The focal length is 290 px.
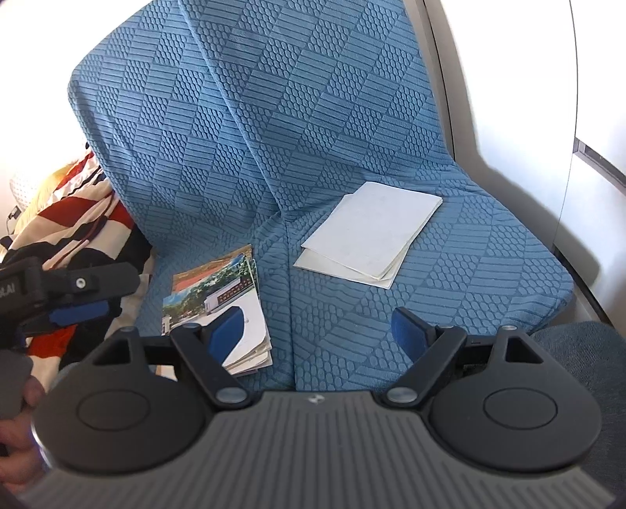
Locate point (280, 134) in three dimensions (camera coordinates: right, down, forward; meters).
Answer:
(-0.064, -0.189, 0.471)

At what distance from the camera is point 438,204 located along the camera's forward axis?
43.8 cm

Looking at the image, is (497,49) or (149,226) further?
(149,226)

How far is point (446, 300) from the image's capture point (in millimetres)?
317

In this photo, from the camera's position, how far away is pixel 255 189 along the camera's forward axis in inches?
21.93

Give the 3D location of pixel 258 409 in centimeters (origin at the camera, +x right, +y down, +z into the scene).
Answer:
(-1.2, 3.4, 5.2)

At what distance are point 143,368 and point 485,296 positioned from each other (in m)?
0.342

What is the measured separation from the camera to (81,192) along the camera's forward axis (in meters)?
0.587

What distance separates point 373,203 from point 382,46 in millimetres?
282

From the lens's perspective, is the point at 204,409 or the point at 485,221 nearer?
the point at 204,409

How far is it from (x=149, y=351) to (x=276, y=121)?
1.481 ft

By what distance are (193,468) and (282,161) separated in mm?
498

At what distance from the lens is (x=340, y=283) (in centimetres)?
40.2

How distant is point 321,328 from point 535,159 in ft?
1.423

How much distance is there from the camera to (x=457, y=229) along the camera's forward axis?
39.1cm

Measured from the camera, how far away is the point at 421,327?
10.1 centimetres

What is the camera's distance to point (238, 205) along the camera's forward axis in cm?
57.4

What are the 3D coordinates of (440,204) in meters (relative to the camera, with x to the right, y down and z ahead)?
(0.202, -0.066, 0.441)

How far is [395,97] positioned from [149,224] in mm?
591

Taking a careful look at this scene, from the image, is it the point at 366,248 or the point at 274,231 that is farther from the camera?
the point at 274,231

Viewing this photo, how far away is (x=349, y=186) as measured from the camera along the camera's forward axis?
55.1 centimetres

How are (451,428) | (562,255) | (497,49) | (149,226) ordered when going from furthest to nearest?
(149,226) → (562,255) → (497,49) → (451,428)

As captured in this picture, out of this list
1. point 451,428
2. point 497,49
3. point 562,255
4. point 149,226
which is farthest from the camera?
point 149,226
